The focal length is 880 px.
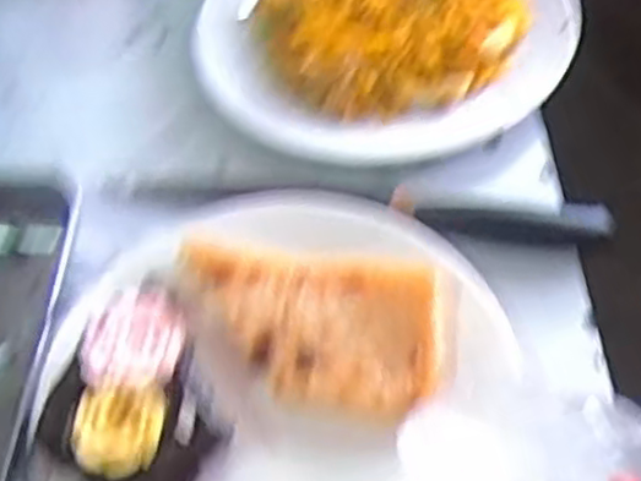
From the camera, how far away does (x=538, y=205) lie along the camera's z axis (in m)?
0.533

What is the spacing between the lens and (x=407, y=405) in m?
0.449

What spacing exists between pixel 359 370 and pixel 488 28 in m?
0.271

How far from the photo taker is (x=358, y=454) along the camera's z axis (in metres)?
0.438

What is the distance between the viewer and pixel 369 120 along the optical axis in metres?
0.578

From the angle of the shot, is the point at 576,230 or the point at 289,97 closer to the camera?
the point at 576,230

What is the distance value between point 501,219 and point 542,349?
8.5cm

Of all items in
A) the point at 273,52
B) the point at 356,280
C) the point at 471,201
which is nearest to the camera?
the point at 356,280

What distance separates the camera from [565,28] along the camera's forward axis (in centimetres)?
61.3

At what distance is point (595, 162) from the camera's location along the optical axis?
1.703 meters

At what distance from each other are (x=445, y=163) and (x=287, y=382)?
181mm

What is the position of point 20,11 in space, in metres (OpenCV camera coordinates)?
(-0.225, -0.172, 0.656)

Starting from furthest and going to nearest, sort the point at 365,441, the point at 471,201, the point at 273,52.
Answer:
1. the point at 273,52
2. the point at 471,201
3. the point at 365,441

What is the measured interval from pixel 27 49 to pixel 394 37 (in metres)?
0.280

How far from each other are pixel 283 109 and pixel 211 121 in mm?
49

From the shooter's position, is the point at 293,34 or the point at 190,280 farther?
the point at 293,34

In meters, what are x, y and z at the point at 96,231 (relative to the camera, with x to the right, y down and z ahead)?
(-0.141, -0.005, 0.548)

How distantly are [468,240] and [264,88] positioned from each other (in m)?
0.166

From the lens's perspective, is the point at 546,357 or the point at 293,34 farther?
the point at 293,34

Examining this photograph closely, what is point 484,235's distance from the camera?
0.521m

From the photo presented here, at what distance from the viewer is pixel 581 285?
0.500m

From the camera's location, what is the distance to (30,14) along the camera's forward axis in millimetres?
658

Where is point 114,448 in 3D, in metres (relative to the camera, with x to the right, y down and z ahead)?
(-0.097, 0.098, 0.410)
